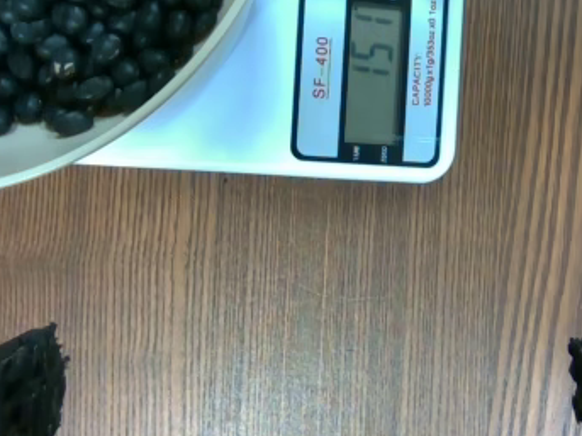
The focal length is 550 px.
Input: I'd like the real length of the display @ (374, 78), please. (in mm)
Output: approximately 50mm
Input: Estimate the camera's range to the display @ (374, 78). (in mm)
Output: approximately 202mm
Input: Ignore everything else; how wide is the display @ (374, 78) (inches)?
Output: approximately 0.8in
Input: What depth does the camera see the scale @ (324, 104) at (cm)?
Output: approximately 19.9cm
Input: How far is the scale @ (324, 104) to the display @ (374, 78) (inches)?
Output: approximately 0.8in
